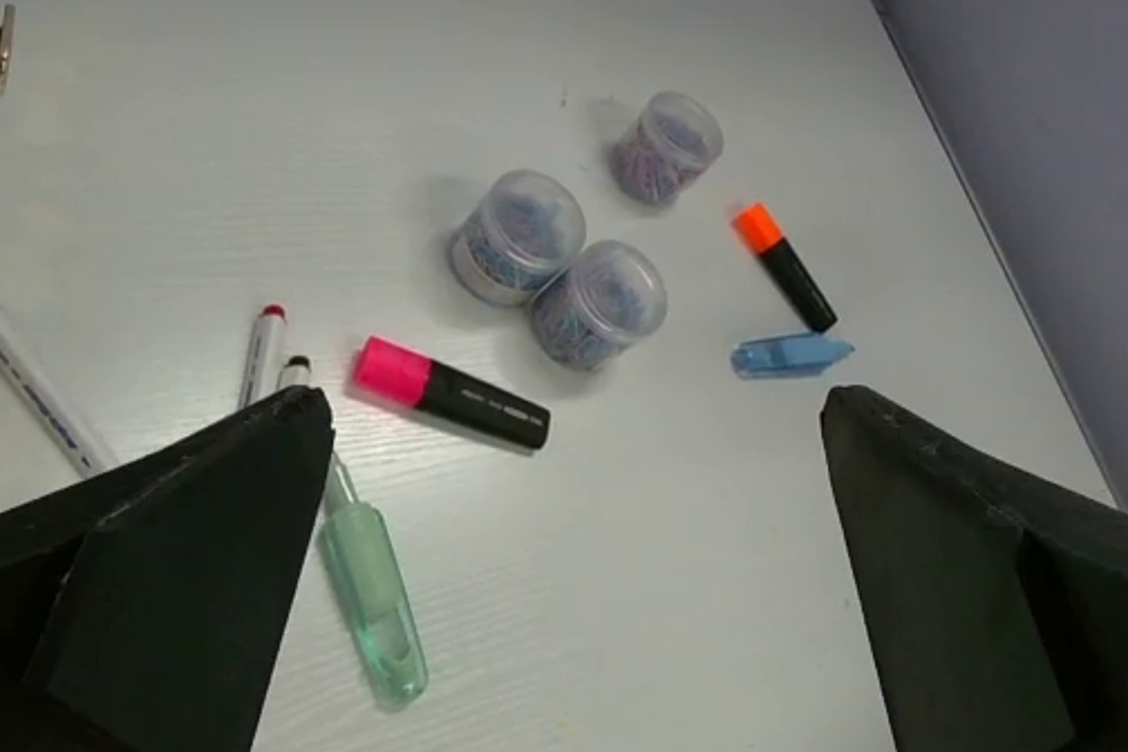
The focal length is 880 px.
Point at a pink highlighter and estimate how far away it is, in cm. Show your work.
Position in the image: (395, 372)
Edge pixels: (359, 359), (546, 433)
Size in the image = √((546 - 359)² + (433 - 359)²) = 201 px
Real size ≈ 10.5 cm
Depth = focal length × real size / size in the image = 880 × 10.5 / 201 = 46.0 cm
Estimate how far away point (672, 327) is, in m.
0.56
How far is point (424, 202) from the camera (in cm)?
49.7
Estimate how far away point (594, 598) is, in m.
0.45
